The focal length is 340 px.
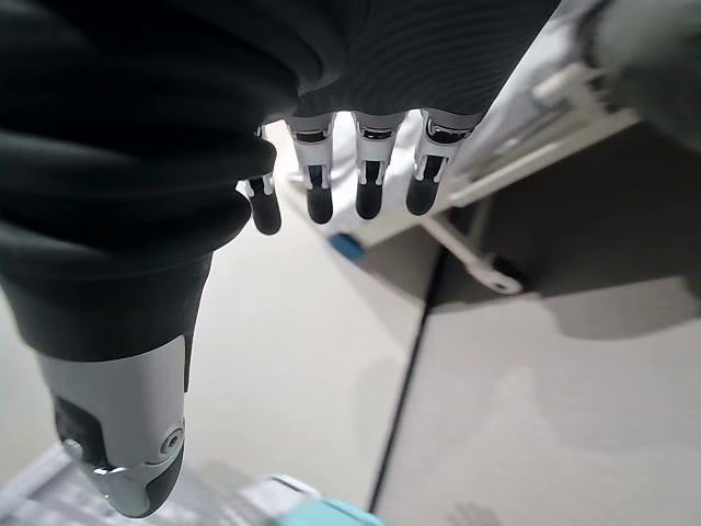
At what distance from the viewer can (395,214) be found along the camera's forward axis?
2.736 ft

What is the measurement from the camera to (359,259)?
1.061 m

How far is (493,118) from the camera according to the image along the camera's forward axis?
1.703 feet

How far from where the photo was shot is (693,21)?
0.795ft

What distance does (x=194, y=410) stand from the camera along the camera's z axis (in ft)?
2.414
